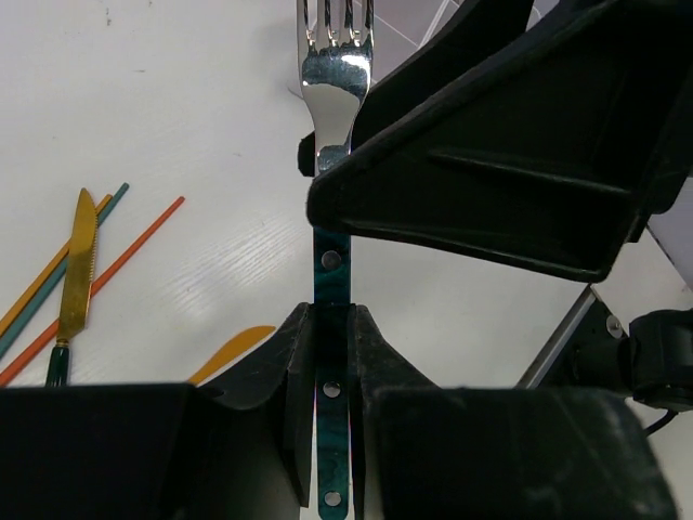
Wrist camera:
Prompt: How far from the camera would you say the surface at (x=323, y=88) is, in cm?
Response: ~13.5 centimeters.

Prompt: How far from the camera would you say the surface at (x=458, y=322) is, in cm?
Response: ~43.7 centimeters.

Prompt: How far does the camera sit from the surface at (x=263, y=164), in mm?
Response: ~387 millimeters.

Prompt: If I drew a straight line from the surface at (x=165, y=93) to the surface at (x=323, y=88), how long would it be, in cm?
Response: ~28.9 centimeters.

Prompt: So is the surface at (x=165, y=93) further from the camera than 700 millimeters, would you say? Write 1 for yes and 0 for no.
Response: 0

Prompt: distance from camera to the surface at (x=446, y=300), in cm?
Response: ~43.9 centimeters.

